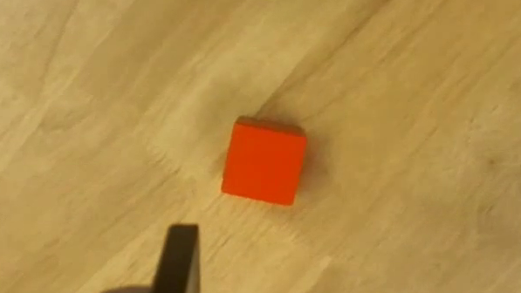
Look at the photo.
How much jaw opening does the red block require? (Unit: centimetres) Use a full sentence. A grasp on the red block requires a jaw opening of about 3.4cm.
